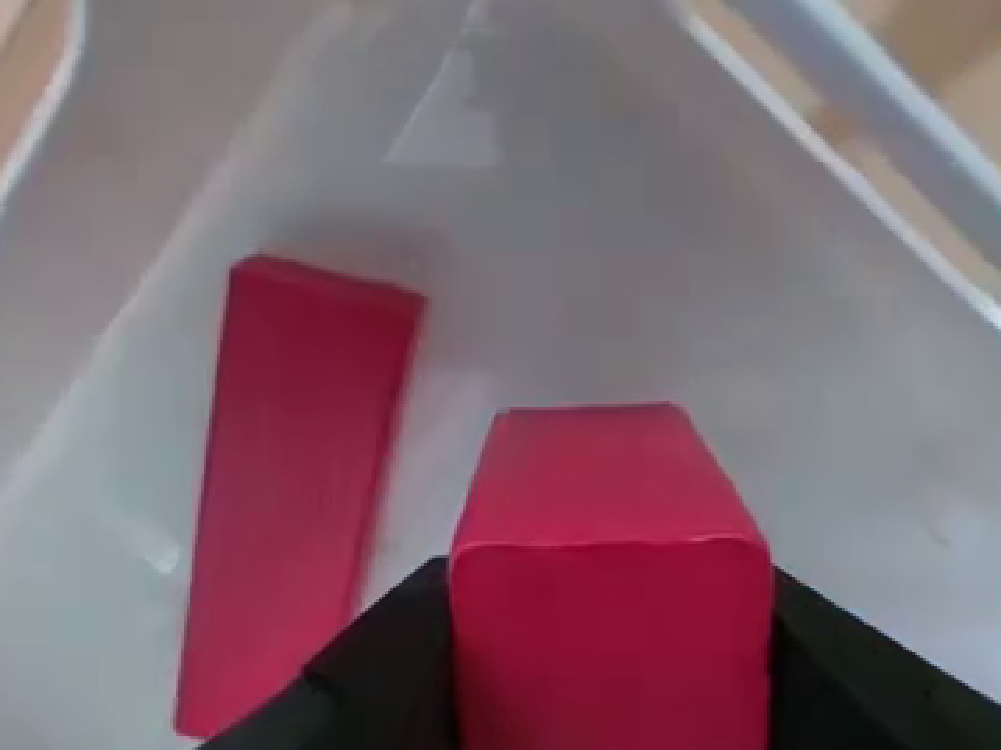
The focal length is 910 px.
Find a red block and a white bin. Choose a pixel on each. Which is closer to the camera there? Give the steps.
Red block: pixel (612, 589), depth: about 8.1 cm
White bin: pixel (444, 115), depth: about 14.4 cm
Depths: 8.1 < 14.4
Closer: red block
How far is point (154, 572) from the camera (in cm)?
18.0
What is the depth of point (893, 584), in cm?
17.0
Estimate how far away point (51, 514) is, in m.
0.177
